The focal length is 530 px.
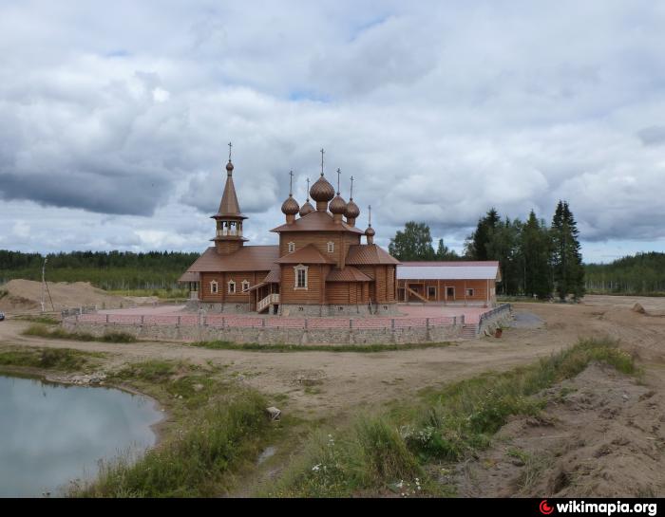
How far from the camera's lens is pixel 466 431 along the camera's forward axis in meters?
10.9

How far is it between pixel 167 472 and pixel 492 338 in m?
22.7

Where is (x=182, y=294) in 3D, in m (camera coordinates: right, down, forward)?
(-19.67, 4.75, 69.62)

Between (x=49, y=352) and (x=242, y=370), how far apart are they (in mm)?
11703

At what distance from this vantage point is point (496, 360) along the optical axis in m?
23.3

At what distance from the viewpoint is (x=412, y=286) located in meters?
49.8

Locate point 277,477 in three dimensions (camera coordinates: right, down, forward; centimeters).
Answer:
(-119, 480, 1159)

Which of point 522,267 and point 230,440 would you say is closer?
point 230,440

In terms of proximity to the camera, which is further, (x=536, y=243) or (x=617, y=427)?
(x=536, y=243)

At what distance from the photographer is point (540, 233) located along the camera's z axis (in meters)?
61.5

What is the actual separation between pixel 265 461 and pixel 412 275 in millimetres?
36922

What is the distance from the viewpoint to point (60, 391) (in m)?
22.6

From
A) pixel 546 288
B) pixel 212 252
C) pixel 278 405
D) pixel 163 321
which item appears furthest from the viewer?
pixel 546 288

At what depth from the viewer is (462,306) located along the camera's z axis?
44156mm

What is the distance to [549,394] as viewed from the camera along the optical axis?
13422mm

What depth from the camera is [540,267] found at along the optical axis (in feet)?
198

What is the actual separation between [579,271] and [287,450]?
56346mm

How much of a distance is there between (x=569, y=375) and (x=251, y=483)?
9.69m

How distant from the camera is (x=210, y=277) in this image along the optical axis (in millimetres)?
38938

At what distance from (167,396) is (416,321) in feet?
46.8

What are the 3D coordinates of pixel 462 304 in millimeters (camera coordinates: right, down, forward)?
(11087, 3980, 45281)

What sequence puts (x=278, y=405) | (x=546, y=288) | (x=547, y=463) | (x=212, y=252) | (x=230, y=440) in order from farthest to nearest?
(x=546, y=288) > (x=212, y=252) > (x=278, y=405) > (x=230, y=440) > (x=547, y=463)
